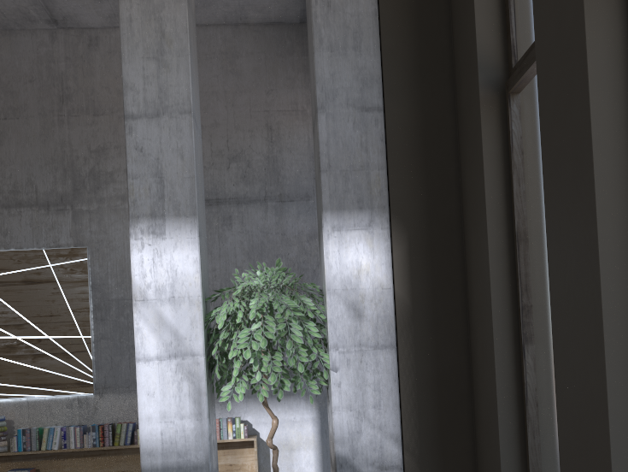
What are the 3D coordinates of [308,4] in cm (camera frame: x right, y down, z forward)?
(-4, -146, 506)

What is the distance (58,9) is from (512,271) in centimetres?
573

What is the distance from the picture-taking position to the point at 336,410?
172 inches

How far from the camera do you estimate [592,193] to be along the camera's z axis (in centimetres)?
273

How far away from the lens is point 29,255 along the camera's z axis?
7.80 meters

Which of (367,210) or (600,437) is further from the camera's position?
(367,210)

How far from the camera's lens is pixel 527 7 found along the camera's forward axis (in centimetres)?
401

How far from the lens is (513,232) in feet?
13.4

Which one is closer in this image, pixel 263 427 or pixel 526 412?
pixel 526 412

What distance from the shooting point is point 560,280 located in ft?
9.92

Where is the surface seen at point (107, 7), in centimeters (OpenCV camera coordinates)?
(-203, -222, 782)

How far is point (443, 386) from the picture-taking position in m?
4.42

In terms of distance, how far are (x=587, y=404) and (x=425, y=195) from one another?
208 cm

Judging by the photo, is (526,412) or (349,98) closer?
(526,412)

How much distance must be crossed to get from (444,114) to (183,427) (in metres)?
2.45

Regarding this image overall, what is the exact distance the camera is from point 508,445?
389 centimetres

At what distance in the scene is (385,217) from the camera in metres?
4.58

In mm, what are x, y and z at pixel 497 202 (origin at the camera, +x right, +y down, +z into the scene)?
(995, -178, 4104)

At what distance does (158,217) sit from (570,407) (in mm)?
2639

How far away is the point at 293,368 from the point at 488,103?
2.05 meters

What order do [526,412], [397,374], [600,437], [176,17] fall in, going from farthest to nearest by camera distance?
[176,17]
[397,374]
[526,412]
[600,437]

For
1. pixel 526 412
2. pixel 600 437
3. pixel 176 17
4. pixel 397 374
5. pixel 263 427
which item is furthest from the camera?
pixel 263 427

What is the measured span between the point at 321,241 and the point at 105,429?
3835mm
